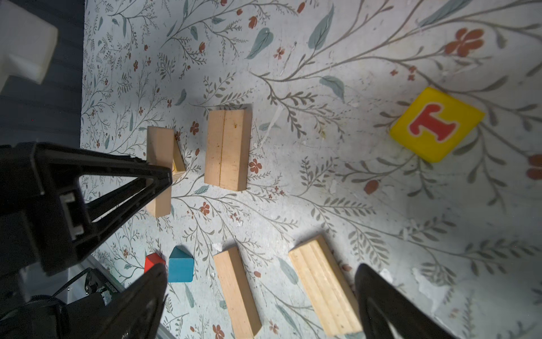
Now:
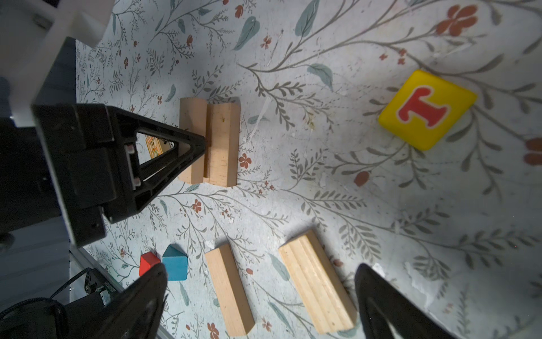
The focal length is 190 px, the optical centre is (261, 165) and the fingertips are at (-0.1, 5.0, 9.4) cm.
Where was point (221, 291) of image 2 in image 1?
[229, 293]
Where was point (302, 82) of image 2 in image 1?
[314, 92]
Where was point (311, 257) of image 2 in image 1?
[321, 261]
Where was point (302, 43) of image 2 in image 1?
[314, 56]
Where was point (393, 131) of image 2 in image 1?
[403, 143]
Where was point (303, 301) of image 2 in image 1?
[312, 304]
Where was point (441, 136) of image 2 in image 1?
[449, 149]
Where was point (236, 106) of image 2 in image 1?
[248, 113]
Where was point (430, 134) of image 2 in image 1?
[440, 148]
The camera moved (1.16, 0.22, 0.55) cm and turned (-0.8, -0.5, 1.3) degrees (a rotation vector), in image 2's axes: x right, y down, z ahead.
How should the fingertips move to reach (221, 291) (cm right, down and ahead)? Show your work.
Same point in image 1: (229, 293)
Lens distortion: small
Without the rotation = (229, 293) rotated by (0.8, 0.5, -1.3) degrees = (234, 290)
Shift in x = 234 - 221 = 13 px
Pixels from centre = 234 - 261 = -27 px
Depth = (focal length × move right - pixels from centre × move ahead) / shift = (190 × 1.16 - (-27) × 0.55) / 13 = (220.4 - (-14.85)) / 13 = 235.25 / 13 = 18.1 cm
Right of the camera ≈ -3.8 cm
Down from the camera ≈ 11.3 cm
From the fingertips = (right, down, depth) - fingertips = (-3.8, 11.3, 18.1) - (-0.1, 5.0, 9.4) = (-3.7, 6.3, 8.7) cm
Between the fingers? no
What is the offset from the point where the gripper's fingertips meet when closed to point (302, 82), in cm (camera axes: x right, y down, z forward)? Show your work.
Same point in image 1: (314, 92)
Lens distortion: small
Without the rotation = (314, 92) rotated by (0.8, 0.5, -1.3) degrees = (314, 88)
Shift in x = 314 - 302 = 12 px
Pixels from centre = 314 - 261 = 53 px
Depth = (focal length × move right - pixels from centre × move ahead) / shift = (190 × 1.16 - 53 × 0.55) / 12 = (220.4 - 29.15) / 12 = 191.25 / 12 = 15.9 cm
Right of the camera ≈ 3.4 cm
Down from the camera ≈ -6.5 cm
From the fingertips = (right, down, depth) - fingertips = (3.4, -6.5, 15.9) - (-0.1, 5.0, 9.4) = (3.5, -11.5, 6.5) cm
Between the fingers? no
